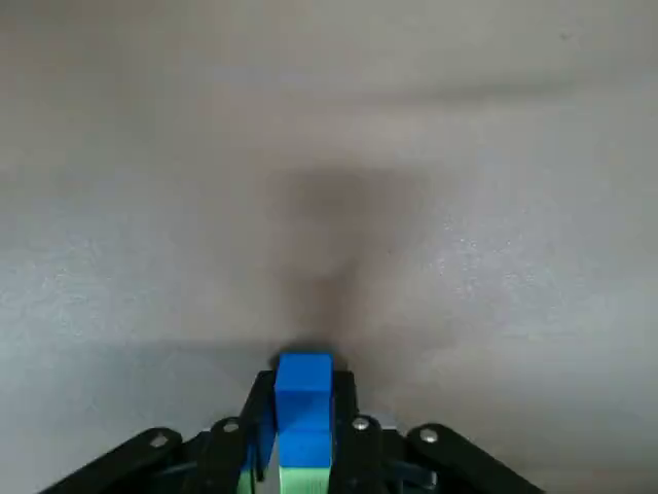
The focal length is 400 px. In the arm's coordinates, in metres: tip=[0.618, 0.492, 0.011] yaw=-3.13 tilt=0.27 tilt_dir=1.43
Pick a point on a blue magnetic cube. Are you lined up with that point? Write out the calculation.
Blue magnetic cube: pixel (304, 377)
Going straight down, the gripper lands at: (308, 388)
Error right in the image ≈ 0.000 m
Error up in the image ≈ 0.017 m
Image right, in the arm's axes = (cos(yaw), sin(yaw)) = (cos(-3.13), sin(-3.13)) = (-1.000, -0.012)
Image up, in the arm's axes = (-sin(yaw), cos(yaw)) = (0.012, -1.000)
Move = error right × image right + error up × image up = 0.000 × (-1.000, -0.012) + 0.017 × (0.012, -1.000) = (0.000, -0.017) m
Goal = tip + move = (0.618, 0.492) + (0.000, -0.017) = (0.618, 0.475) m
Distance to move = √(0.000² + (-0.017)²) = 0.017 m
Lined up (within 0.02 m)? 0.017 < 0.02, so yes
